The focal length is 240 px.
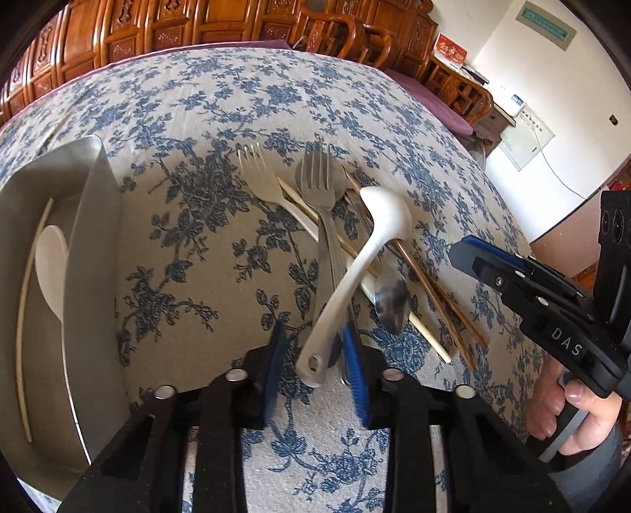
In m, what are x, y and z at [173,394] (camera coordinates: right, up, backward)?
(-0.047, -0.042, -0.063)

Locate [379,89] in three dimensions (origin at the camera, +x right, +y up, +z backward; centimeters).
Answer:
(13.2, 36.5, -38.3)

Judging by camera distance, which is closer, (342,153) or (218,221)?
(218,221)

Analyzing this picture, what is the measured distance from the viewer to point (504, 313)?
0.659ft

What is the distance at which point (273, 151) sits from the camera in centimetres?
19.8

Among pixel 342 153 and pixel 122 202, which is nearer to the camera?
pixel 122 202

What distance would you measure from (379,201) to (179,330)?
0.154 metres

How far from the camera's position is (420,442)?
0.046 metres

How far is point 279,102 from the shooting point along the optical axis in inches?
9.65

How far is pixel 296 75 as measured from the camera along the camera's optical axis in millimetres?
304

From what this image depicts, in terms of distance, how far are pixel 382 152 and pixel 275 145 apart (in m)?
0.126

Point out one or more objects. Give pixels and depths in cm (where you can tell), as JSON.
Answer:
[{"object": "metal tray", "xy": [92, 276]}, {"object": "steel fork", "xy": [319, 197], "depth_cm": 17.8}]

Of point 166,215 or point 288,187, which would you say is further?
point 288,187

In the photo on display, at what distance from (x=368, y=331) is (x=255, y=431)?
92mm

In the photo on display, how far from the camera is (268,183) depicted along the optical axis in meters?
0.177

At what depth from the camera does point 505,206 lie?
0.323 m

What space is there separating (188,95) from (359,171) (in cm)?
23.5

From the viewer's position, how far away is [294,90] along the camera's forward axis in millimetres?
272
